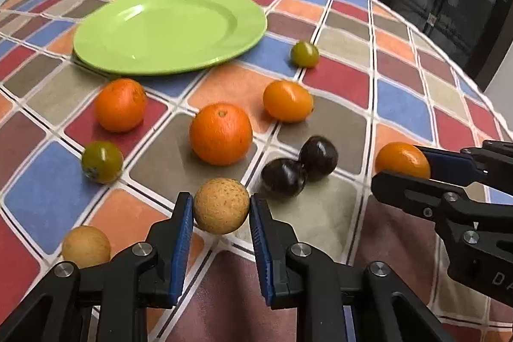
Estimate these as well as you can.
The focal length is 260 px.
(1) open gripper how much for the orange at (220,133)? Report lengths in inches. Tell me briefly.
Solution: About 1.5in, judging by the image.
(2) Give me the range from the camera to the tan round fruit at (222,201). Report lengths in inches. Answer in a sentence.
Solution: Its depth is about 4.5in.
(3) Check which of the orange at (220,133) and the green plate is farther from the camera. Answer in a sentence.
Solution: The more distant is the green plate.
